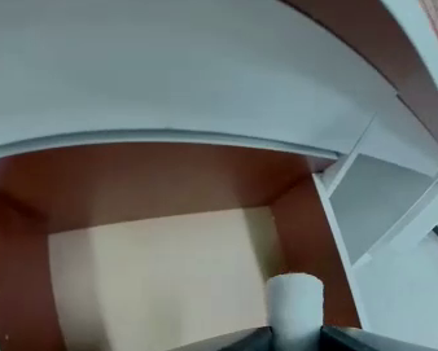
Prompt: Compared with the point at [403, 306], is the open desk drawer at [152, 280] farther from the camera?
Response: no

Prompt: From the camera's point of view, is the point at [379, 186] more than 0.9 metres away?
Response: no

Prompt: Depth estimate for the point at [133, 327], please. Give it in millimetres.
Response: 174

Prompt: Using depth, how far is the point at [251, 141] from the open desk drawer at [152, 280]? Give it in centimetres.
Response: 18.1

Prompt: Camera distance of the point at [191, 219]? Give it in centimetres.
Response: 25.5

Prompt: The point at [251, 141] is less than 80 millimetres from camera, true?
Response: no

